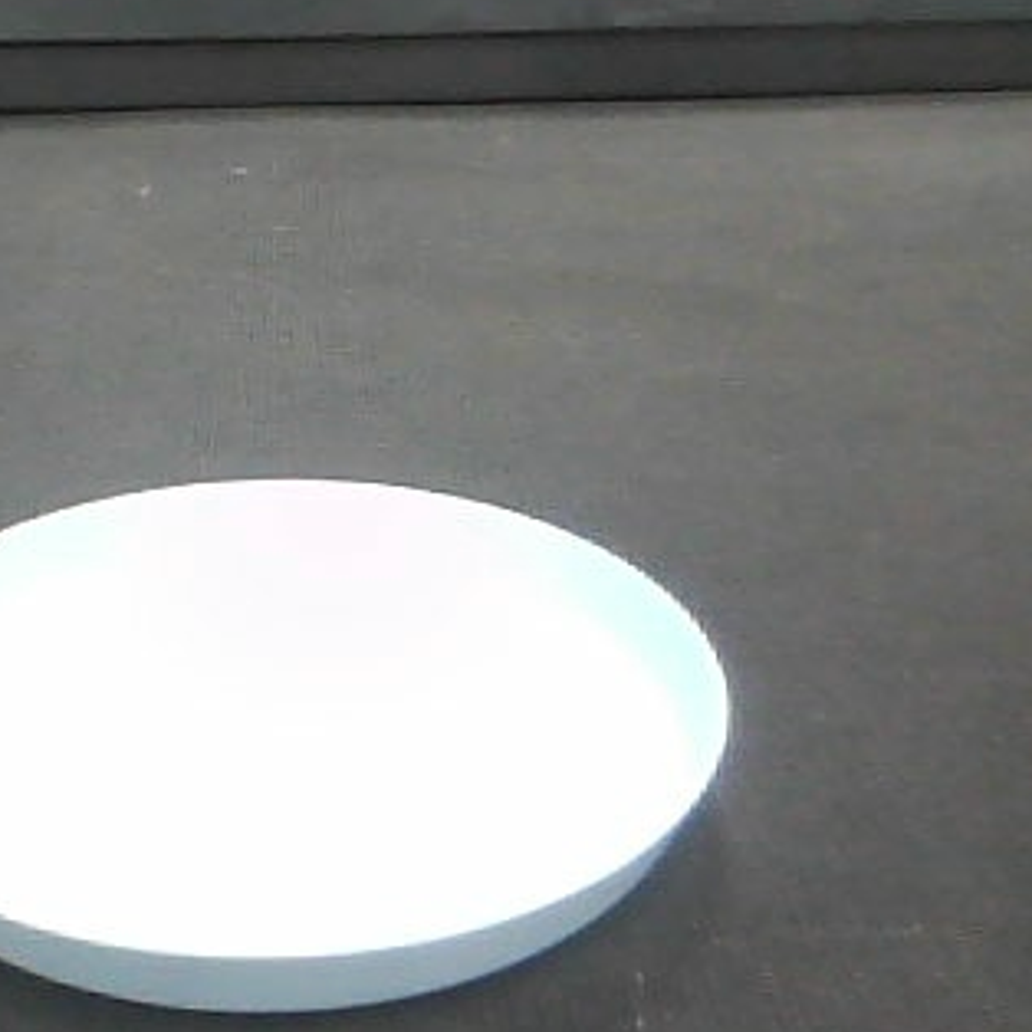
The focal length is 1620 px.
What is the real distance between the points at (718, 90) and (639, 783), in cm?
78.1
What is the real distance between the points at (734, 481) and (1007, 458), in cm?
8.6
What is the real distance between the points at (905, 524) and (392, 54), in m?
0.630
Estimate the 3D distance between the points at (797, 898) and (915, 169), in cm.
61.6
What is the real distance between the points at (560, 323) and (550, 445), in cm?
11.9
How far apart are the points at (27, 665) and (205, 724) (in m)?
0.052
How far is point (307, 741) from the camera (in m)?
0.339
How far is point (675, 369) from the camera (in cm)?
56.3
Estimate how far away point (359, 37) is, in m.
0.991
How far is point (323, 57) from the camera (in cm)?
99.8
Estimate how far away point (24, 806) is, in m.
0.320
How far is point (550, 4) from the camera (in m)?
0.978
